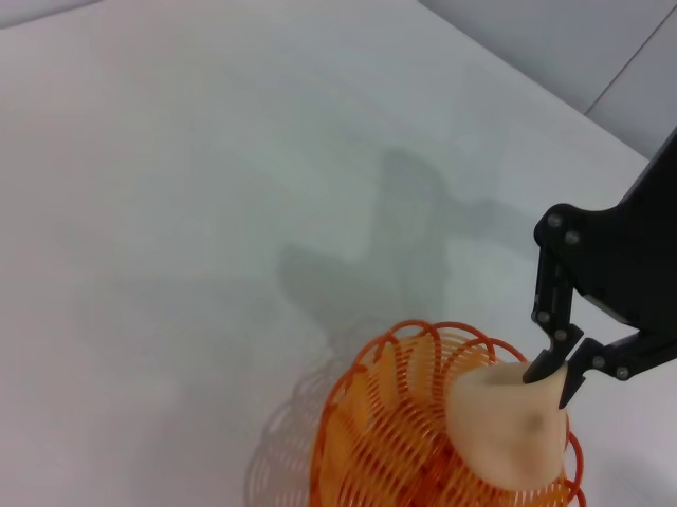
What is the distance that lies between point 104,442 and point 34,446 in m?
0.03

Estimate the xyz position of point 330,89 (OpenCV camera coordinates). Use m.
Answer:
(-0.001, -0.148, 0.569)

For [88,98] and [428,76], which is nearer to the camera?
[88,98]

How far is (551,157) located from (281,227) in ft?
1.15

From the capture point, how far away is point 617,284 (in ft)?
0.74

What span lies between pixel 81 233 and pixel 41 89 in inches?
4.81

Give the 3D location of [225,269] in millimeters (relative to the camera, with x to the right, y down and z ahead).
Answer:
(-63, 8, 382)

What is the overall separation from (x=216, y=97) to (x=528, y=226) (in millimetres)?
282

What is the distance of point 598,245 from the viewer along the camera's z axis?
0.22 metres

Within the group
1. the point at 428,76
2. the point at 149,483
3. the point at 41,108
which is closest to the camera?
the point at 149,483

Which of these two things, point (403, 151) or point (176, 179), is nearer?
point (176, 179)

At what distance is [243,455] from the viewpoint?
311 mm

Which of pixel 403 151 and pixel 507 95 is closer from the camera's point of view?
pixel 403 151

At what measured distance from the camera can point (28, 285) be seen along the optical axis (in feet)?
1.05

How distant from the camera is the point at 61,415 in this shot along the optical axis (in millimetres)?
287

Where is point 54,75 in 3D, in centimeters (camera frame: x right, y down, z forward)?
(-18.2, -11.9, 42.8)

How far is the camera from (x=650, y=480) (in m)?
0.42

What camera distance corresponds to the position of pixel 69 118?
0.41m

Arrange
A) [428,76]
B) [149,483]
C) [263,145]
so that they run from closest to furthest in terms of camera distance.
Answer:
1. [149,483]
2. [263,145]
3. [428,76]

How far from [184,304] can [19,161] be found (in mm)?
127

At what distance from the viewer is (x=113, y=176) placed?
39.2 centimetres

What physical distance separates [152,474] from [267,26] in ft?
1.42

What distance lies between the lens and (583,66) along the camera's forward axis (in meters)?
0.72
